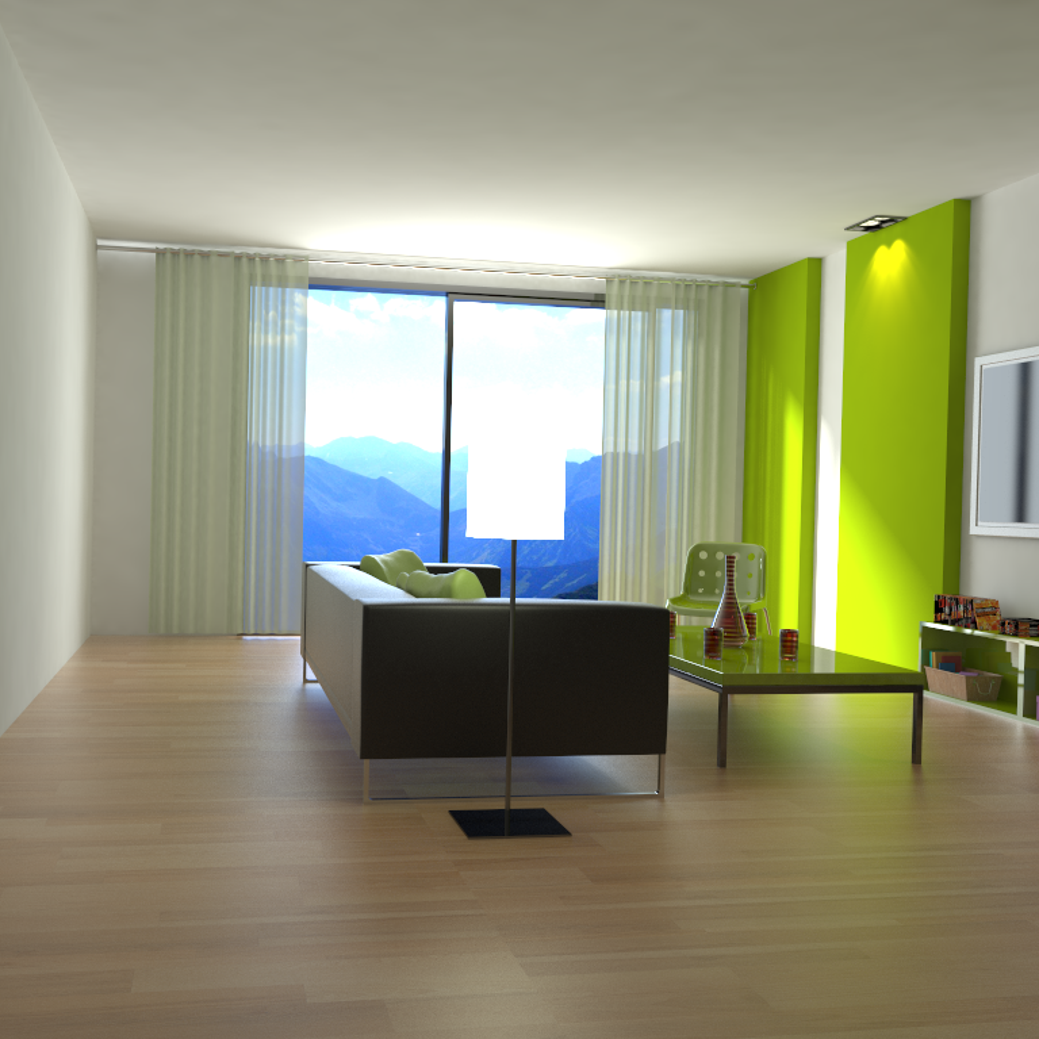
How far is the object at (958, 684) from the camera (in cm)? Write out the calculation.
Endpoints: (926, 681), (1000, 687)
Physical size ≈ 37.7 cm
Apparent size = √((1000 - 926)² + (687 - 681)²) = 74 px
Focal length ≈ 1200 px
Distance = focal length · physical size / apparent size = 1200 · 37.7 / 74 = 611.4 cm
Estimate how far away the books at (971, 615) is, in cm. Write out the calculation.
Endpoints: (934, 609), (1000, 616)
Physical size ≈ 33.9 cm
Apparent size = √((1000 - 934)² + (616 - 609)²) = 66 px
Distance = focal length · physical size / apparent size = 1200 · 33.9 / 66 = 616.4 cm
